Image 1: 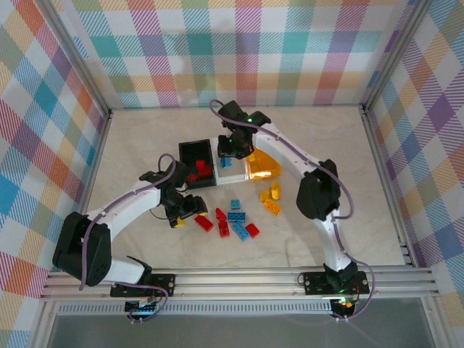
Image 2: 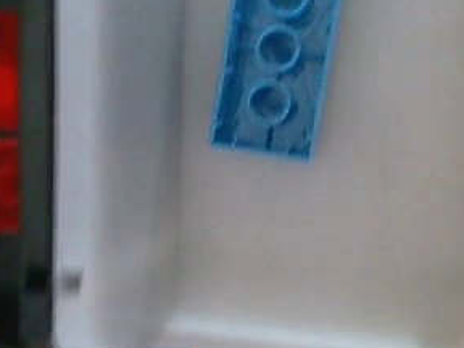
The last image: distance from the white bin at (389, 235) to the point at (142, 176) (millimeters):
84
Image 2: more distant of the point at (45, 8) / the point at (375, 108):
point at (375, 108)
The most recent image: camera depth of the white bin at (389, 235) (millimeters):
214
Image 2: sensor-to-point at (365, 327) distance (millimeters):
219
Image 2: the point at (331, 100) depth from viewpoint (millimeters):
214
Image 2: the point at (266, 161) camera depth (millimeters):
219
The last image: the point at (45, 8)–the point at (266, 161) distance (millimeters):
96
